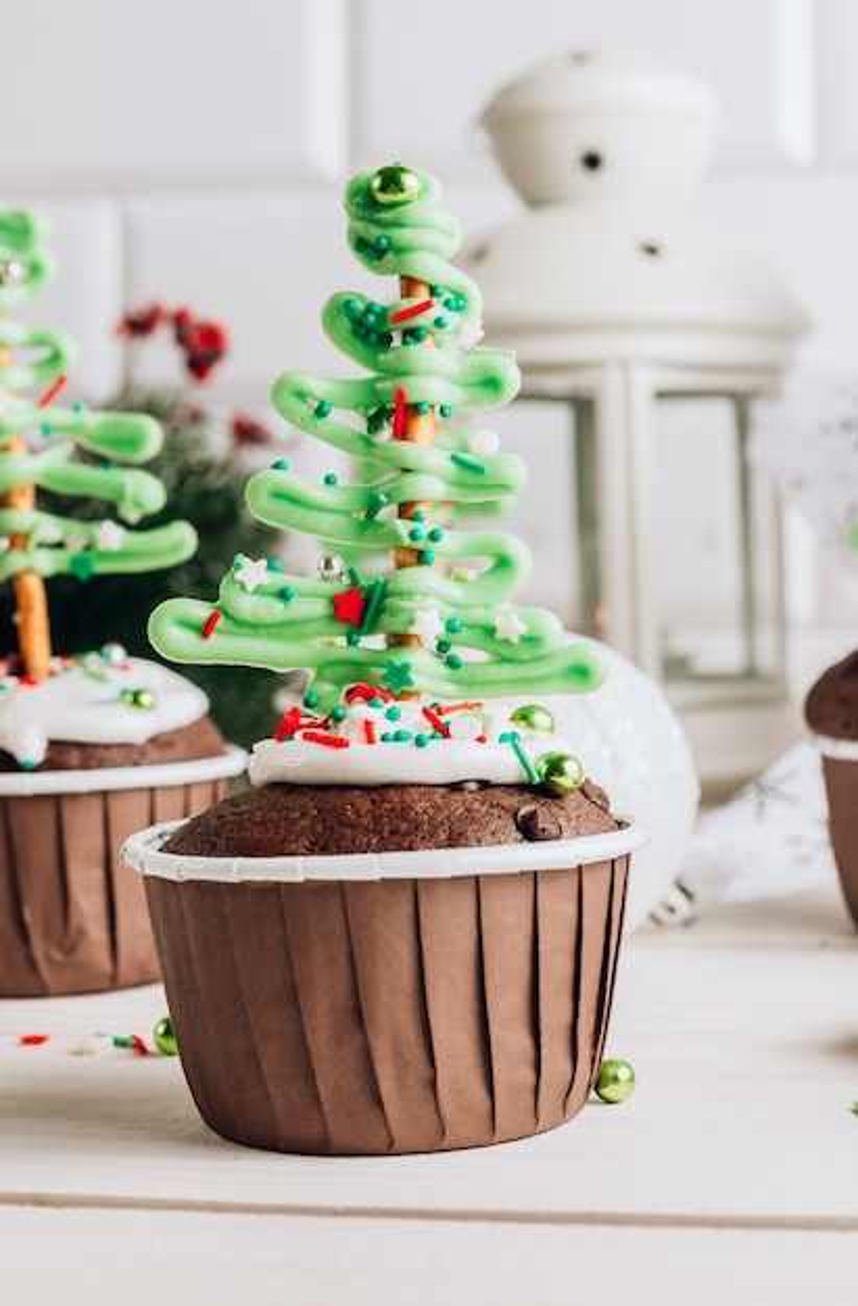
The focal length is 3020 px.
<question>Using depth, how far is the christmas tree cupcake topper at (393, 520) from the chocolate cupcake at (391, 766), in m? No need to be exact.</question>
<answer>0.04 meters</answer>
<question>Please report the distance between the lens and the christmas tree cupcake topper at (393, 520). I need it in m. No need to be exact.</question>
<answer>0.42 meters</answer>
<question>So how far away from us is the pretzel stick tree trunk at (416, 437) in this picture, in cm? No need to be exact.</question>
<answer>42 centimeters</answer>
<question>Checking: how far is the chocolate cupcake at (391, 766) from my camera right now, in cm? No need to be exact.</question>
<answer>41 centimeters</answer>
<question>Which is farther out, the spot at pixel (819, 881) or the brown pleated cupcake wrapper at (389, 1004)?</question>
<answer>the spot at pixel (819, 881)</answer>
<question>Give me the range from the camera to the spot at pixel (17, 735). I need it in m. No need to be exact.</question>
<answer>0.50 meters</answer>
